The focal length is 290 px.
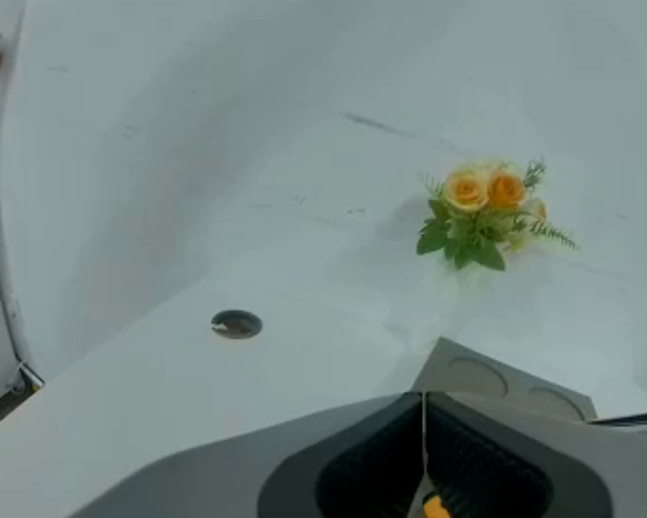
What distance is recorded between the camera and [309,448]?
72mm

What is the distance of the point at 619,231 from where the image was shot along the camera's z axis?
1.008 feet

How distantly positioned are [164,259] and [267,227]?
0.742ft

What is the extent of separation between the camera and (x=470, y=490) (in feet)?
0.224

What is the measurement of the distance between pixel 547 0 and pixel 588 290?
1.627 feet

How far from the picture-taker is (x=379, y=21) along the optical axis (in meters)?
0.344

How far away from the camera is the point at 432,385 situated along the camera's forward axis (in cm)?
27.1

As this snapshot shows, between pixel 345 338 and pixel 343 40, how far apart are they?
1.426 ft

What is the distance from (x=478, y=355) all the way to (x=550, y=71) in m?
0.438

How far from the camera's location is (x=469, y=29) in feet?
1.012

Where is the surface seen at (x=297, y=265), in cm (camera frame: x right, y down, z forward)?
(-4.1, 1.1, 47.6)

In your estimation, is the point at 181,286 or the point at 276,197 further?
the point at 181,286

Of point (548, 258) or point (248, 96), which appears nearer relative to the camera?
point (548, 258)

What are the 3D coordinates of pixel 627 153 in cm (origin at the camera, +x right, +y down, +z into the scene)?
(46.7, -18.0, 27.3)

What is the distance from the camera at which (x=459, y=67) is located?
0.329 metres

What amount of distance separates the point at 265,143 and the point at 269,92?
7.8cm

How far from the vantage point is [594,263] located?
0.335m

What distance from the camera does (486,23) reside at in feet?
0.978

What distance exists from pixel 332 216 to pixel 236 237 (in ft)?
0.542

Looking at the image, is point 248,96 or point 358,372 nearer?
point 358,372

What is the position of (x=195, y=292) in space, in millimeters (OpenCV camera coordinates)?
(-196, 49, 449)
